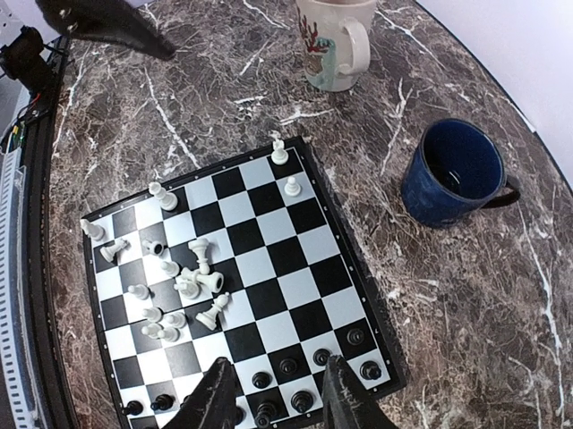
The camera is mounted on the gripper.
Distance of pixel column 363, row 288 from the lens? [m] Answer in a sentence.
Looking through the camera, pixel column 363, row 288 is about 0.271 metres away.

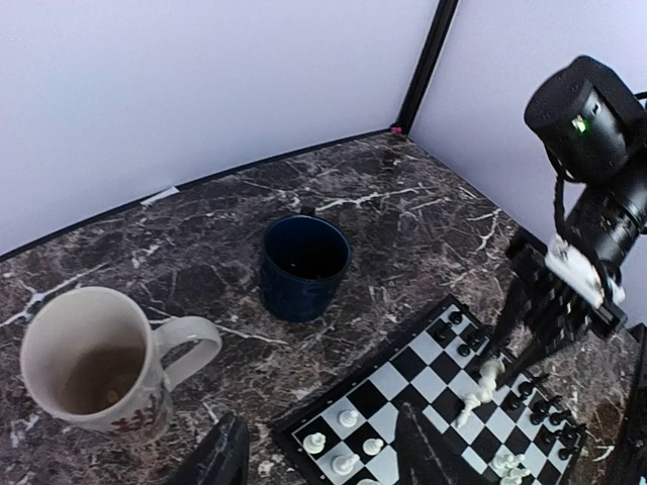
Distance of pixel column 458, row 132 from the lens? [m] Answer in a sentence.
Looking through the camera, pixel column 458, row 132 is about 0.720 metres away.

